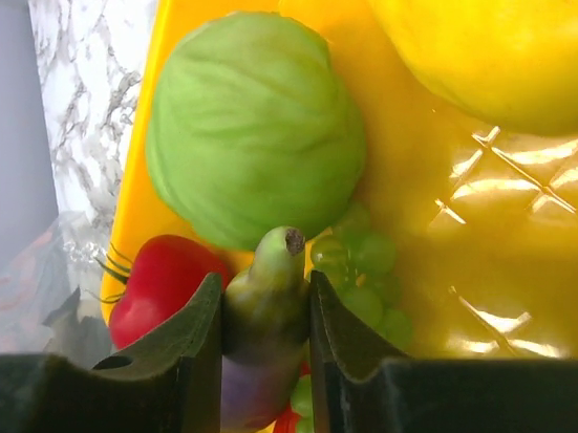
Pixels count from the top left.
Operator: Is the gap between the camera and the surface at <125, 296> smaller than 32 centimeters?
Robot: Yes.
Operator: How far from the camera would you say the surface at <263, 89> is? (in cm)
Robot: The camera is 13.4 centimeters from the surface at <263, 89>.
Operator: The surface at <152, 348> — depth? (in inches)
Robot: Roughly 3.2 inches.
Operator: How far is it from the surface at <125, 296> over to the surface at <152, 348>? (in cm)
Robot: 17.7 centimeters
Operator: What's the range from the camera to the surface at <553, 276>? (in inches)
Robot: That's 5.5 inches.
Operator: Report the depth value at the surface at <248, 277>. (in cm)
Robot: It's 11.9 centimeters away.
